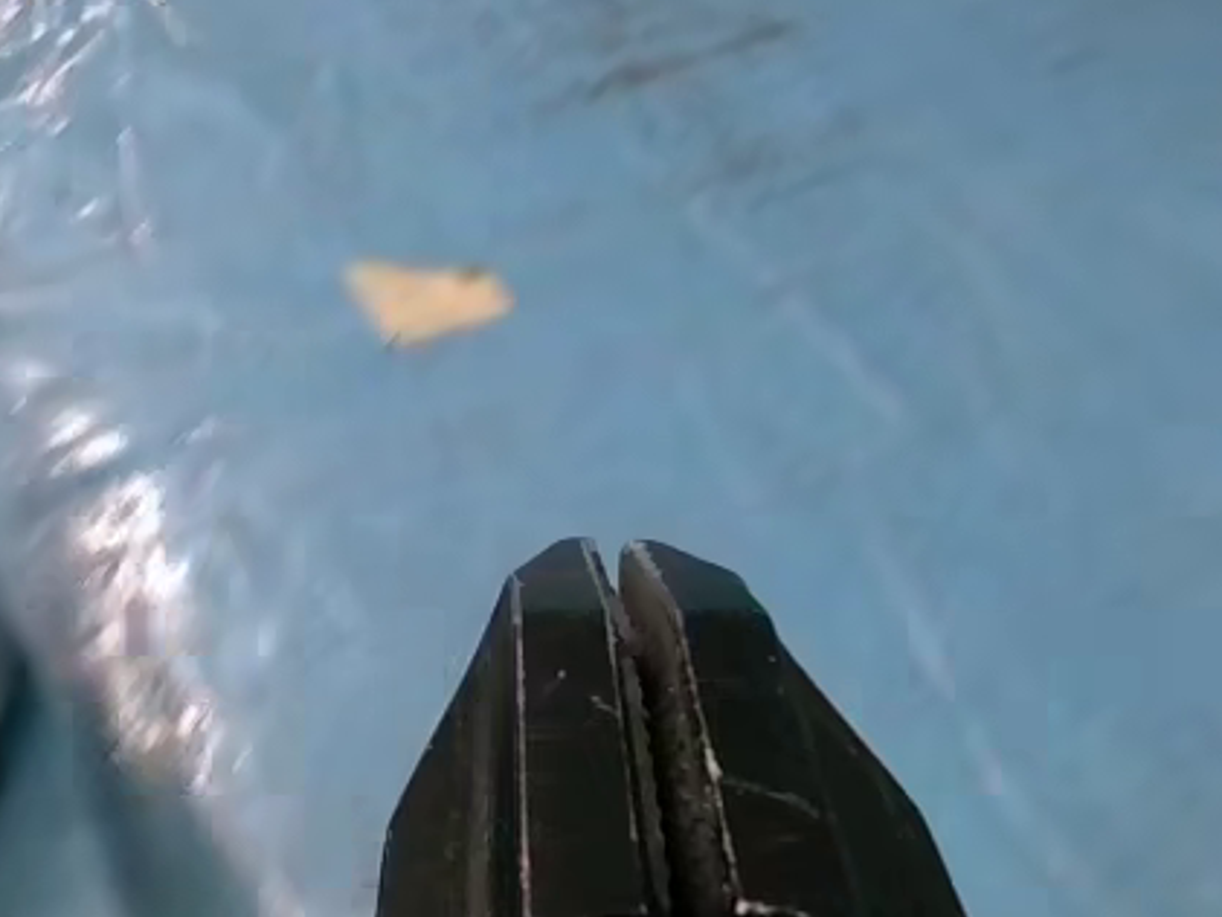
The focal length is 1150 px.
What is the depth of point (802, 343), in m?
0.204
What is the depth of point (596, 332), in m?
0.210
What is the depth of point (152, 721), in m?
0.163
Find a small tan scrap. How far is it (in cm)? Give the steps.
Location: (425, 297)
Opposite edges: (355, 303), (512, 303)
Span in the image = 512 - 355 = 157 px
Actual span ~ 3.0 cm
Depth = focal length * actual span / span in the image = 1150 * 3.0 / 157 = 22.0 cm
